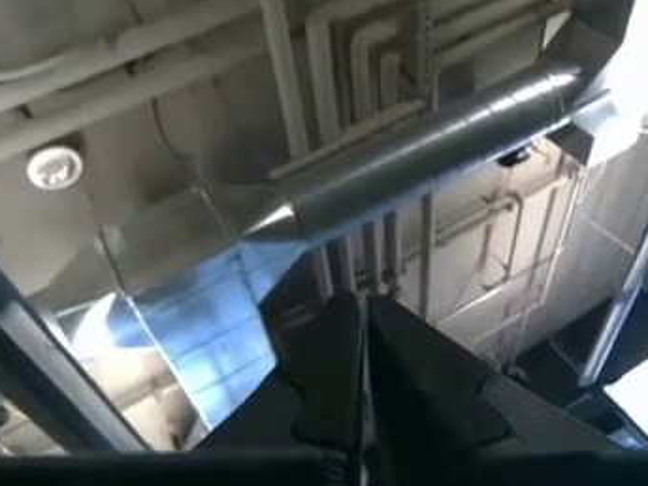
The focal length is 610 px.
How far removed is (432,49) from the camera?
2.707 meters

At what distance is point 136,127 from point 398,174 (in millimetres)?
1090

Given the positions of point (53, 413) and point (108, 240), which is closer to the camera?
point (53, 413)

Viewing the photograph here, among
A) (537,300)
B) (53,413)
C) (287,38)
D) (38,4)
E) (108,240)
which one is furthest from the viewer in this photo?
(537,300)

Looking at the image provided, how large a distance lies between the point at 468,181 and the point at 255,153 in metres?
1.596

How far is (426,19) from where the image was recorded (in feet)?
8.330

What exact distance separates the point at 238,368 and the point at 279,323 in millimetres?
725

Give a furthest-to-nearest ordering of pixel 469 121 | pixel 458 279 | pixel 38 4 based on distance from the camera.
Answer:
pixel 458 279 > pixel 469 121 > pixel 38 4

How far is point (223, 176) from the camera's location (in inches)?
104.05

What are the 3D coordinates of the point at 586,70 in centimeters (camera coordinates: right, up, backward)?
(123.1, 80.9, -284.6)

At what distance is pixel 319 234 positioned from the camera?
259.6 cm

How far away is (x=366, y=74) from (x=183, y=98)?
810 mm

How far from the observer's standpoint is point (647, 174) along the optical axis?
14.752 ft

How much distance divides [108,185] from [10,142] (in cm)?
43.8

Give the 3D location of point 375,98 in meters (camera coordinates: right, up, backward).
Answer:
(0.233, 0.651, -2.748)

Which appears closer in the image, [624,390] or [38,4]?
[38,4]

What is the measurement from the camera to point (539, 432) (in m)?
0.063

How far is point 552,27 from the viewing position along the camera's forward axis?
301.4 centimetres

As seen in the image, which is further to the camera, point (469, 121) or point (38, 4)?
point (469, 121)

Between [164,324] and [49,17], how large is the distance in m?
1.271

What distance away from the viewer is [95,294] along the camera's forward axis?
233.0 cm

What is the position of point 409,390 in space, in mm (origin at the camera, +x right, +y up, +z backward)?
(11, -19, -79)

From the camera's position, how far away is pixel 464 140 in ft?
8.887
